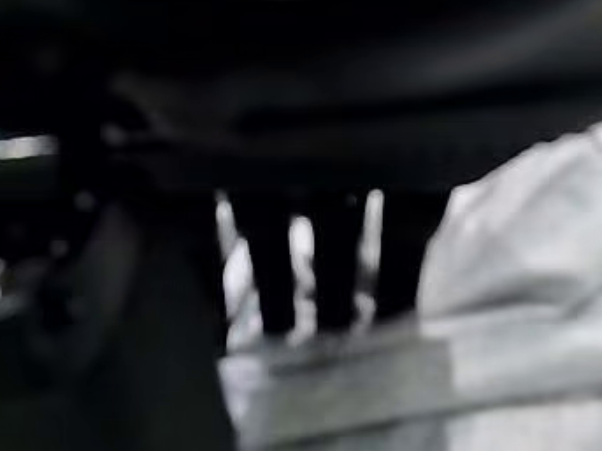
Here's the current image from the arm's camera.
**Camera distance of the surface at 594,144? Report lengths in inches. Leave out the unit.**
6.1

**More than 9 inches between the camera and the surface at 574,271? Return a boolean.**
False

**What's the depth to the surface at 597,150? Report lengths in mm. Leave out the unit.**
154

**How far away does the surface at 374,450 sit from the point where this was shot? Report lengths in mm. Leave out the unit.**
119

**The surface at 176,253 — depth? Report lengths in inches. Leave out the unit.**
2.8

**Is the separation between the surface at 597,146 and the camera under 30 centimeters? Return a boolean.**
True

